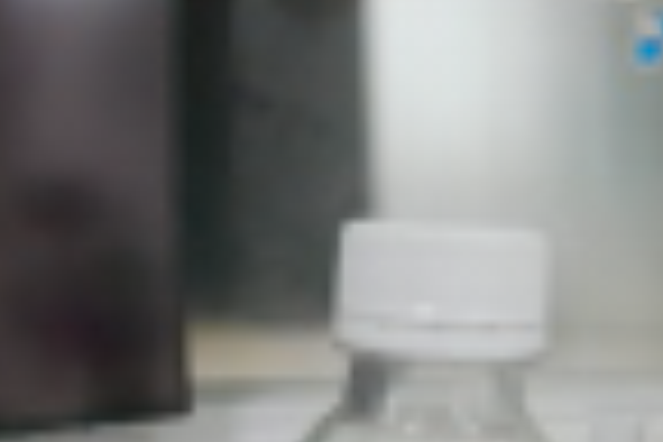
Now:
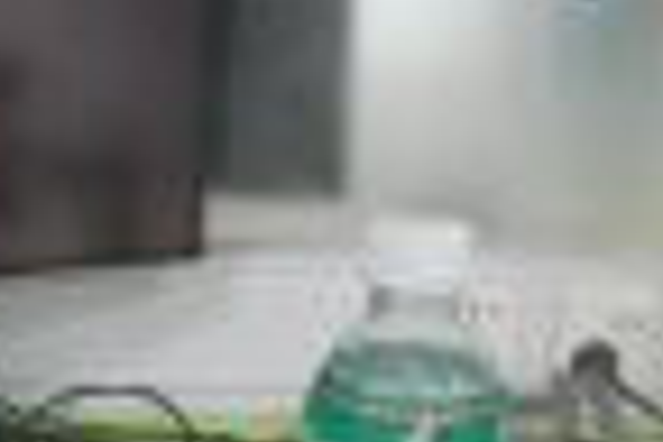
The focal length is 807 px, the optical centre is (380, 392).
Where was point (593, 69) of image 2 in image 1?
[661, 145]
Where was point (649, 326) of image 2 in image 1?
out of view
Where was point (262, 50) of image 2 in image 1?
[258, 151]
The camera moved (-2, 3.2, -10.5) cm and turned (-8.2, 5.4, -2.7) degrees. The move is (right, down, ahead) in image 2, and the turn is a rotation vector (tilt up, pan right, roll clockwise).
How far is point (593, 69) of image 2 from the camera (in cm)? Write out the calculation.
In image 1: (661, 145)
Lens distortion: too large to triangulate
Depth by eye ≈ 54.3 cm
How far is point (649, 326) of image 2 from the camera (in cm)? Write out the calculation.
In image 1: out of view, so can't triangulate
Depth by eye ≈ 58.4 cm
